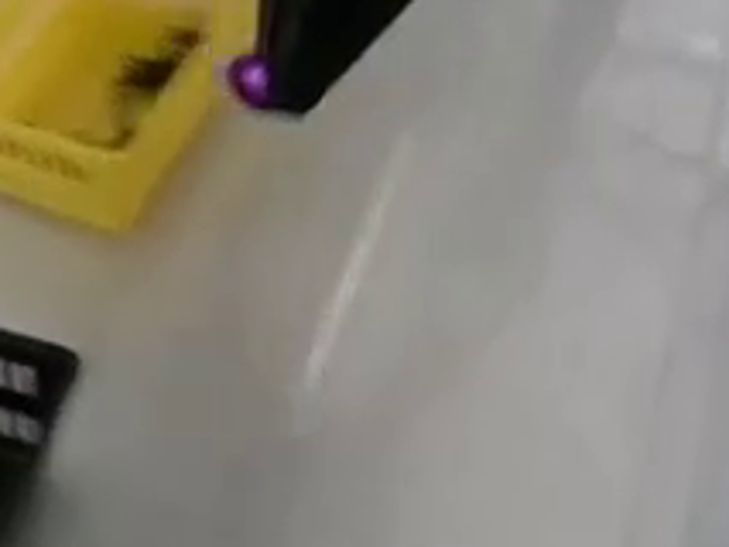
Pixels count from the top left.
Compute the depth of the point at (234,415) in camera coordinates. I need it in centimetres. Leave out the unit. 38.7
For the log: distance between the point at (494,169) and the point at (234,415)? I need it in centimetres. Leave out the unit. 15.5
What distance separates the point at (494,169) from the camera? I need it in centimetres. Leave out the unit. 47.2
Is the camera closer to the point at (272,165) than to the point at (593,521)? No.
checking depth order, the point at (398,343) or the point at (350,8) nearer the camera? point at (350,8)
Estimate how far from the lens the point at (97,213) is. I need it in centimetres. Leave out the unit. 42.0
